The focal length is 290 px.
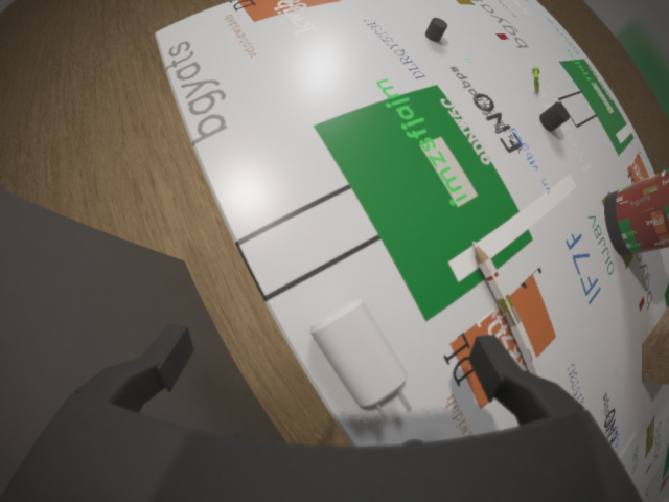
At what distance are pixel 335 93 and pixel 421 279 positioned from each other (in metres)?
0.126

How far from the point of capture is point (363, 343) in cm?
12.3

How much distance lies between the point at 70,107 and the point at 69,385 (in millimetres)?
1365

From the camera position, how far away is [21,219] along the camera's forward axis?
0.196 m

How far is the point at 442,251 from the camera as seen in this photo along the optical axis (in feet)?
0.520

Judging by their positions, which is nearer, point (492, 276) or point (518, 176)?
point (492, 276)

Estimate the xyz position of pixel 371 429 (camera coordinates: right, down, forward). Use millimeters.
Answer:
(20, 97, 138)

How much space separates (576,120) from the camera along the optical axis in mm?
201

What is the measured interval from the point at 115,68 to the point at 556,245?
157.2 centimetres

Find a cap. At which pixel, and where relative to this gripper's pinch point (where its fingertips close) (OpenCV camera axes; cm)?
(436, 29), offset (8.2, -21.1, 7.4)

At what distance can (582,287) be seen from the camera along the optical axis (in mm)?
170

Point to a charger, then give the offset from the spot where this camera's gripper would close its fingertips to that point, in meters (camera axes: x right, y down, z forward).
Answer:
(360, 355), offset (0.012, 0.010, 0.021)

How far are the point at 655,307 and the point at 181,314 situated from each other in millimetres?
831

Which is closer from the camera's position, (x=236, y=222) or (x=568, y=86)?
(x=236, y=222)

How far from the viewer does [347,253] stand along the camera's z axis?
15.2 centimetres

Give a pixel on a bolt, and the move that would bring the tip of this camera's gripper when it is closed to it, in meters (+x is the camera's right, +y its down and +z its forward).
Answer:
(535, 78), offset (0.190, -0.197, 0.092)

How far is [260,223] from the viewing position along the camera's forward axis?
0.488 ft

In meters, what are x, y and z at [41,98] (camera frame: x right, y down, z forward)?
(-1.509, -0.783, 0.798)

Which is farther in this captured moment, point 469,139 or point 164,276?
point 164,276

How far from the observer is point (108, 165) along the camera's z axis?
31.71 inches

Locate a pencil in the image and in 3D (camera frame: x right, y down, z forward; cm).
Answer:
(508, 311), at (10.4, 3.6, 15.0)
